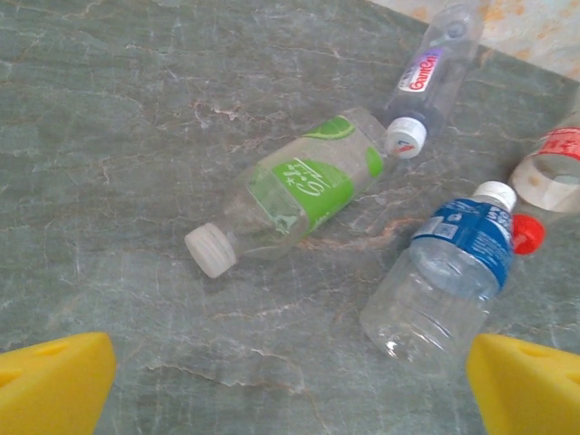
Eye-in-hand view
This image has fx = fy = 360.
Input: If image x increased to the left instead, would the x of the green-labelled bottle at [290, 195] minus the x of the blue-labelled bottle at [449, 272] be positive or negative?
Output: positive
Input: Someone named the side of the blue-labelled bottle at [449, 272] that the green-labelled bottle at [290, 195] is on and got it wrong. Which side did they name, right or left?
Output: right
